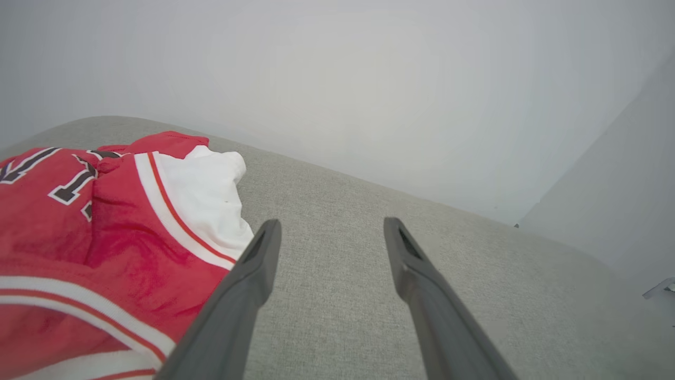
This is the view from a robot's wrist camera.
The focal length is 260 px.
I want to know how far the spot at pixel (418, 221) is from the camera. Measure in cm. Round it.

38 cm

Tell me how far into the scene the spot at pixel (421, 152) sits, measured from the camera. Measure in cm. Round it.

60 cm

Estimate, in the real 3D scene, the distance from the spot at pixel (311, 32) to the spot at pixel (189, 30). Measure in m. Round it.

0.23 m

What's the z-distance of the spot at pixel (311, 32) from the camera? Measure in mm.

471 mm

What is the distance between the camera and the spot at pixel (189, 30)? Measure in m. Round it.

0.48 m

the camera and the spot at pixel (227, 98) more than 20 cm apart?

yes

